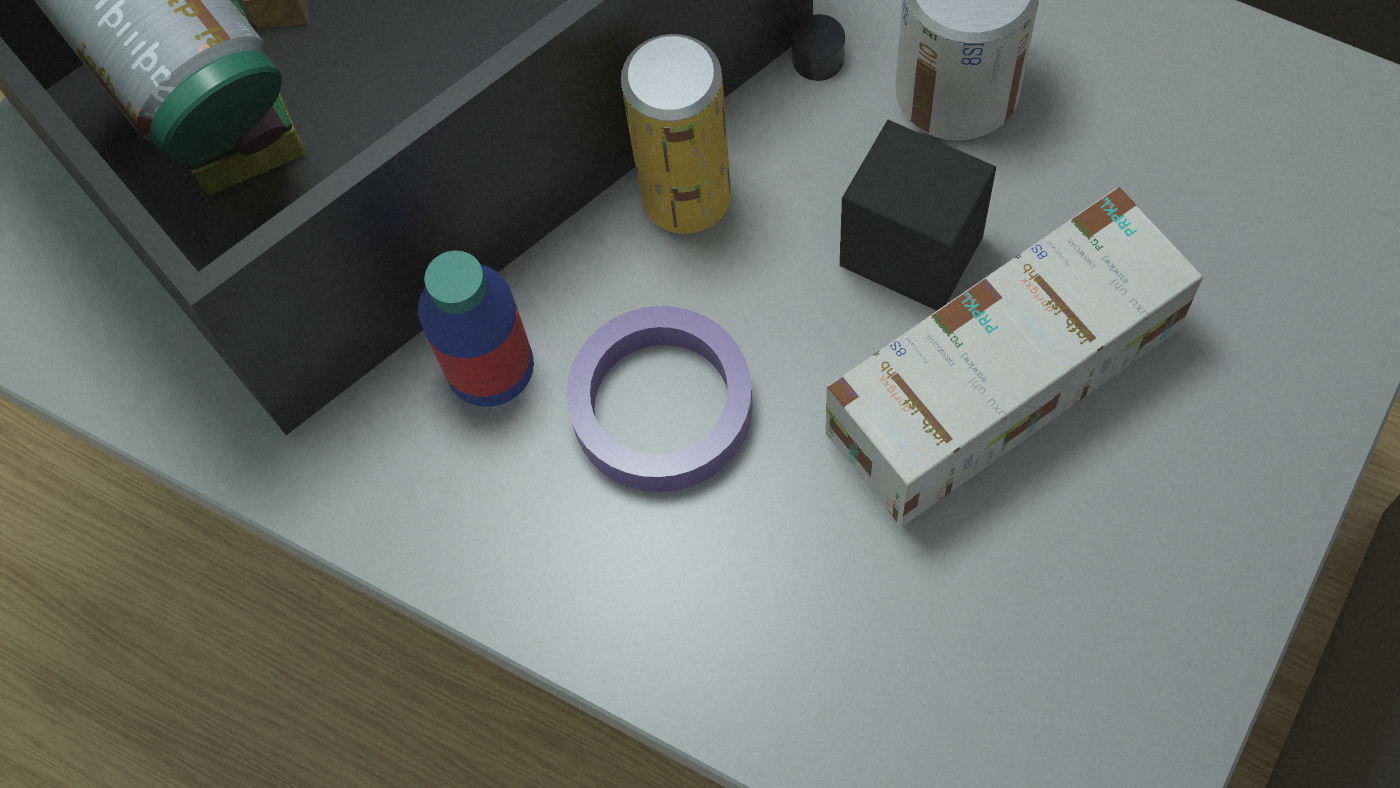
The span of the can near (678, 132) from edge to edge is 2 inches.
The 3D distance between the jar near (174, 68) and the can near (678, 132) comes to 10 inches.
